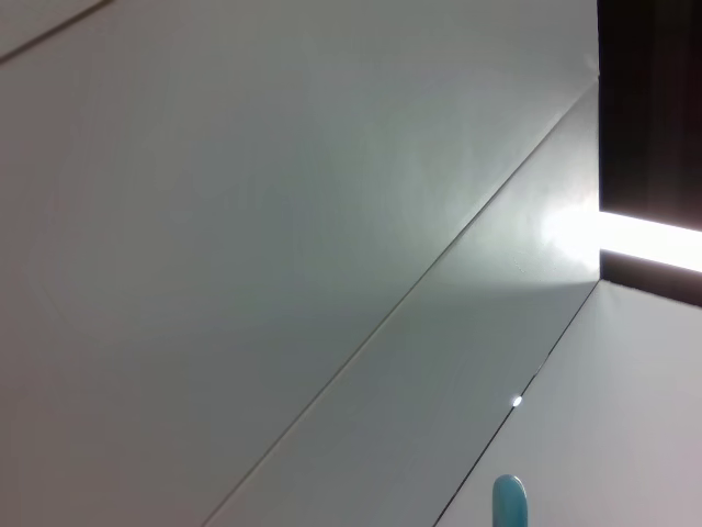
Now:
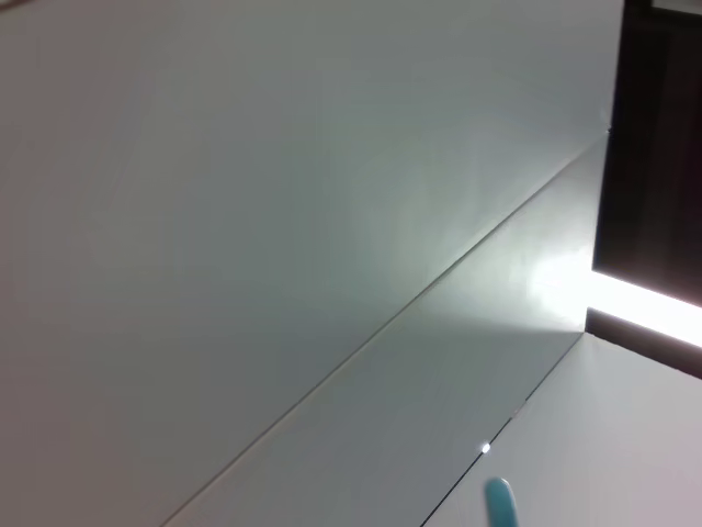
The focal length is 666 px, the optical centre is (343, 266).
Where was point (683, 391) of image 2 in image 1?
out of view
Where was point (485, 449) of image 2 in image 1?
[516, 403]
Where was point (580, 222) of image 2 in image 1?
[582, 171]
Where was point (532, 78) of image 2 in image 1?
[514, 38]
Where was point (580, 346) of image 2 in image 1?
[597, 294]
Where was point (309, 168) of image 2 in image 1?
[302, 165]
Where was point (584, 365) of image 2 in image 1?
[602, 312]
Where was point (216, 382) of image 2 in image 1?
[241, 384]
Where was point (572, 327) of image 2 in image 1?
[586, 277]
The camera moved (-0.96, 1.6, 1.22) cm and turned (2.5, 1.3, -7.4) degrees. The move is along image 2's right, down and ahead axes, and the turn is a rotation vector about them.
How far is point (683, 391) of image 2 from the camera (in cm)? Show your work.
In image 1: out of view, so can't triangulate
Estimated depth ~ 117.2 cm
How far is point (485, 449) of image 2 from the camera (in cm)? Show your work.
In image 1: (516, 403)
Lens distortion: small
Corrected for the turn = (516, 403) rotated by (-2.5, -1.3, 7.4) degrees = (481, 453)
Disparity in x = 481 - 485 = -4 px, too small to triangulate
Estimated depth ~ 109.1 cm
